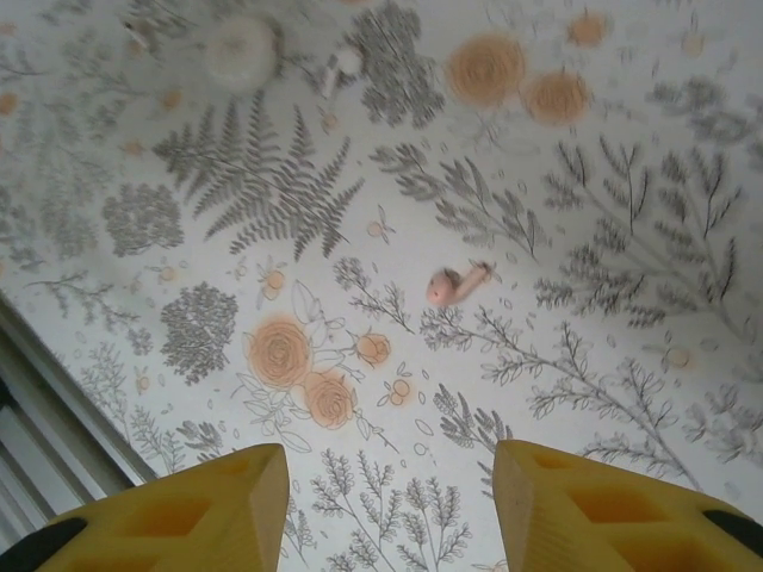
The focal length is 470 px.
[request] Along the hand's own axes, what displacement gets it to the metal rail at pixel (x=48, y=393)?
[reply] Left 23.9 cm, down 13.6 cm, forward 19.7 cm
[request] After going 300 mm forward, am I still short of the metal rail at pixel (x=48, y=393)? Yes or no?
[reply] No
